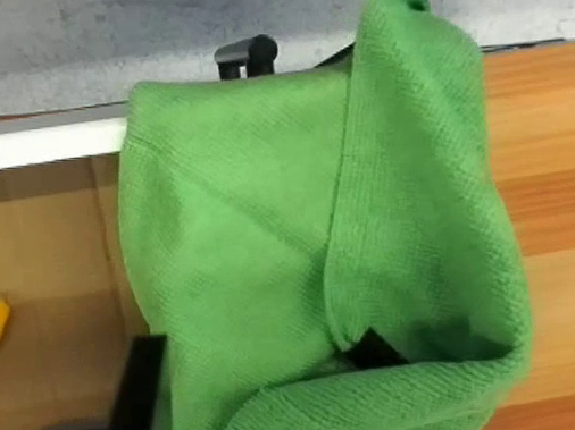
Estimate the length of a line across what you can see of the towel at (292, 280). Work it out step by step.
Real span ~ 12.1 cm
Endpoints: (140, 306), (516, 243)
Span in pixels = sqrt((516 - 140)**2 + (306 - 243)**2) = 381 px
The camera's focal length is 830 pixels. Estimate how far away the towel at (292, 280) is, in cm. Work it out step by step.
Distance from the camera = focal length * real span / span in pixels = 830 * 12.1 / 381 = 26.4 cm
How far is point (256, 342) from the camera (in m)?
0.27
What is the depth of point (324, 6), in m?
0.82
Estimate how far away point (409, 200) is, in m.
0.26
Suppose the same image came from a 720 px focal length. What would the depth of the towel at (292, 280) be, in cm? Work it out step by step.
Distance from the camera = focal length * real span / span in pixels = 720 * 12.1 / 381 = 22.9 cm
